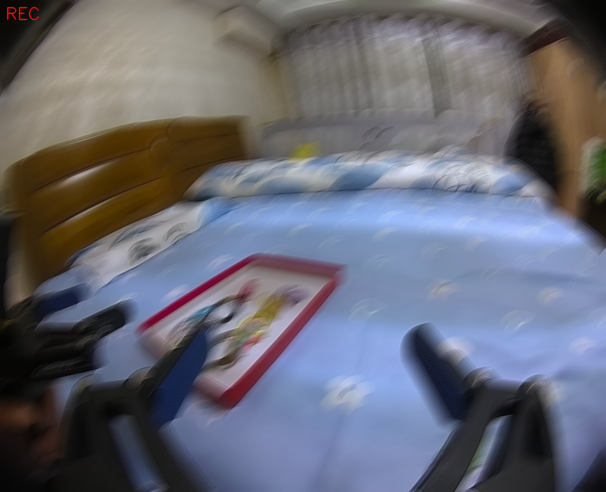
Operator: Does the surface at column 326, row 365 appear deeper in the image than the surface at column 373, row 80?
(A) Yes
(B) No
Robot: B
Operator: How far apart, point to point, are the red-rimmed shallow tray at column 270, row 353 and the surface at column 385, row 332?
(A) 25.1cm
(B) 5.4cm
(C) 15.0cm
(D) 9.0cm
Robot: C
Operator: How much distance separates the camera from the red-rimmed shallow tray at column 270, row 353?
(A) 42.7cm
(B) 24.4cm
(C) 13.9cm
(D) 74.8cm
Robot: B
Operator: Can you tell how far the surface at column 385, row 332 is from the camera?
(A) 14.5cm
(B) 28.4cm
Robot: B
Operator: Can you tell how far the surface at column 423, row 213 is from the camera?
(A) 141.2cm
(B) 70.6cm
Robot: B
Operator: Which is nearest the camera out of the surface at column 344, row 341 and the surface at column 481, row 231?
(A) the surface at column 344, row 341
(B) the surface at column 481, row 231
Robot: A
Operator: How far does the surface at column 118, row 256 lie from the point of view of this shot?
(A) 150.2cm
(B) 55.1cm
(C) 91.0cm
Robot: B
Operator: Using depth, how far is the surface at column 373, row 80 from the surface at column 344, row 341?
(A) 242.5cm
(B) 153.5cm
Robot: A
